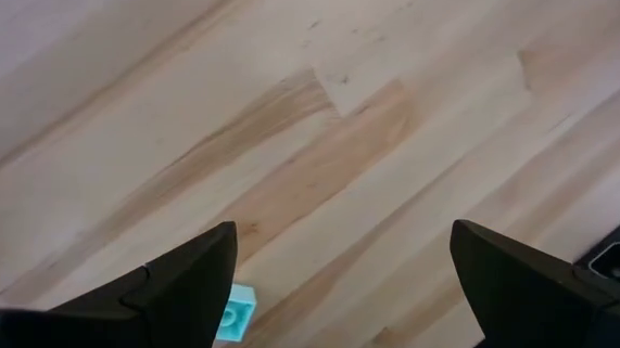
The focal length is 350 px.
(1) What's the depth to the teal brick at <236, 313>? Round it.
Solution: Roughly 0.24 m from the viewpoint.
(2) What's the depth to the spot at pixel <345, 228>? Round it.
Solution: Roughly 0.27 m from the viewpoint.
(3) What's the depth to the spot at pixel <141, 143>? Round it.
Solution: Roughly 0.21 m from the viewpoint.
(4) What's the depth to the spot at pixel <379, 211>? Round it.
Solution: Roughly 0.27 m from the viewpoint.
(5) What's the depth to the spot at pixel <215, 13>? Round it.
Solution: Roughly 0.20 m from the viewpoint.
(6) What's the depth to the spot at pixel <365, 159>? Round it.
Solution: Roughly 0.25 m from the viewpoint.
